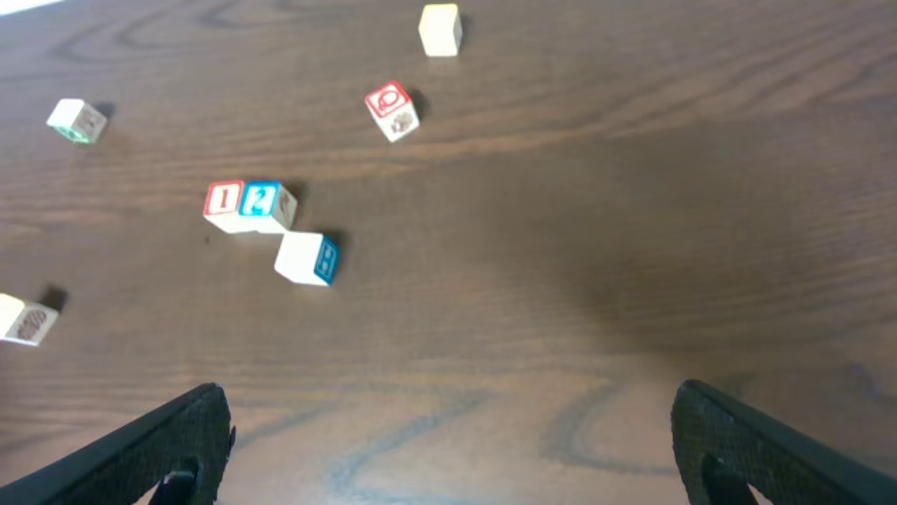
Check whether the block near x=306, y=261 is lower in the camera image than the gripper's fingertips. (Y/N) N.
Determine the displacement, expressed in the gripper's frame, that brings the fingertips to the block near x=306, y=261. Left: 9.8 cm, down: 6.8 cm, forward: 21.5 cm.
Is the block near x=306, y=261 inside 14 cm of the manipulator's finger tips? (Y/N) N.
